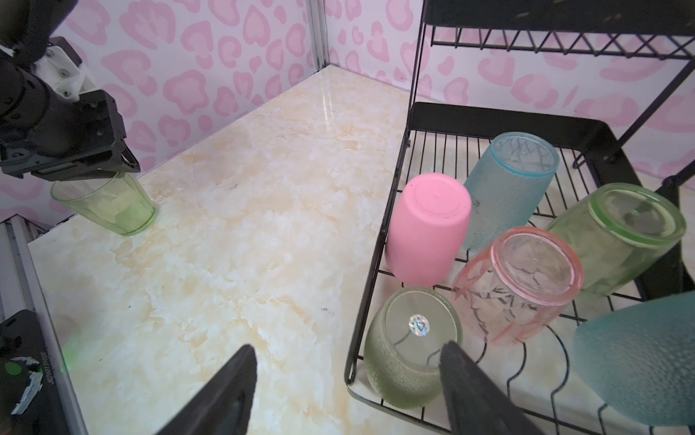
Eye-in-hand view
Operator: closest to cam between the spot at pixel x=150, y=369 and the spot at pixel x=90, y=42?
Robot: The spot at pixel x=150, y=369
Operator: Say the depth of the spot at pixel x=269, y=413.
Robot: 241 millimetres
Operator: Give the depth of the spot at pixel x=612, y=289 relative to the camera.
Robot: 239 millimetres
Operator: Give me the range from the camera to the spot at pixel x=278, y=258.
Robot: 339 millimetres
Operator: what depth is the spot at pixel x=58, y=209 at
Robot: 453 millimetres
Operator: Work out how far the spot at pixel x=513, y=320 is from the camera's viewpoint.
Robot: 202 millimetres
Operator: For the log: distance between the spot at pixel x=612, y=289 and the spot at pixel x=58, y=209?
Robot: 831 millimetres
